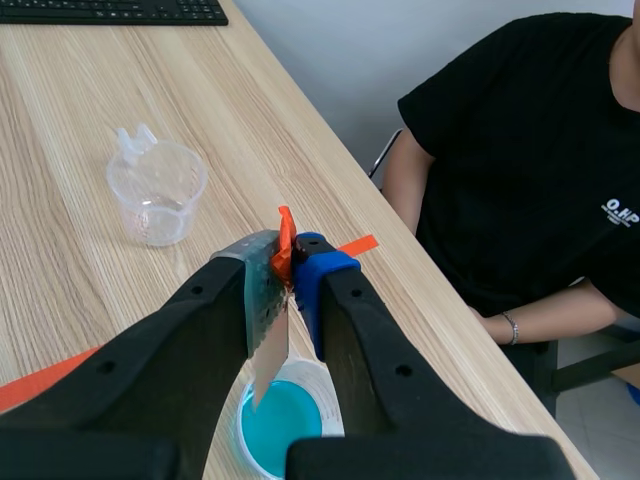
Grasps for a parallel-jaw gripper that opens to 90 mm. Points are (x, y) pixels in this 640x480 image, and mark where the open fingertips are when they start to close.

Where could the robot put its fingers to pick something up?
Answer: [[165, 248], [170, 204]]

